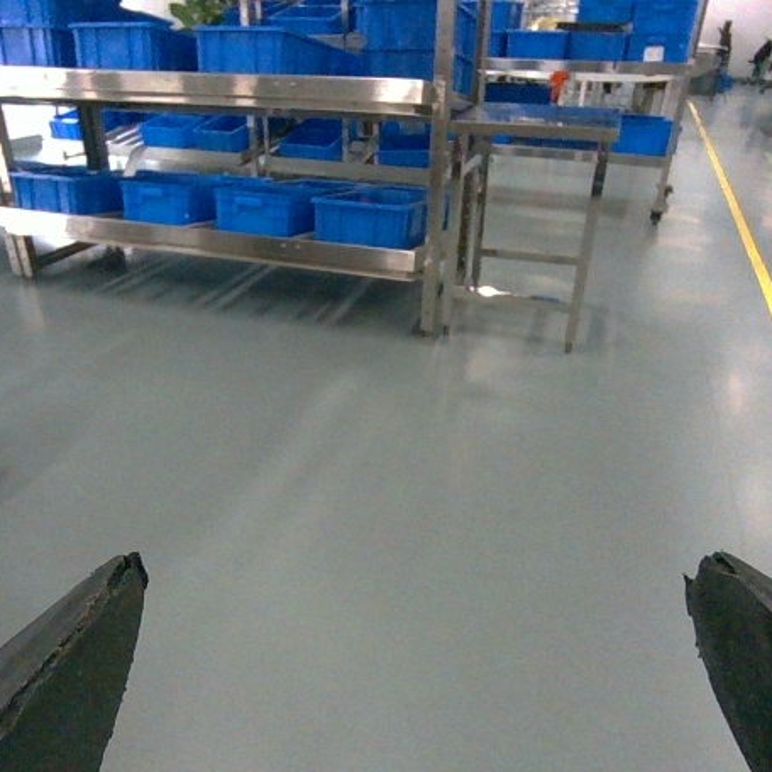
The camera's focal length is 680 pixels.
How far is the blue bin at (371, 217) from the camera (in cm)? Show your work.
Physical span ≈ 41.6 cm
Edge pixels: (315, 217), (427, 217)
Apparent span = 427 − 315 = 112 px
Distance from the camera = focal length × physical span ÷ apparent span = 680 × 41.6 ÷ 112 = 252.6 cm
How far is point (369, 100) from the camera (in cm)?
215.6
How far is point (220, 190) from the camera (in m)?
2.550
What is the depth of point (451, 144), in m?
2.418
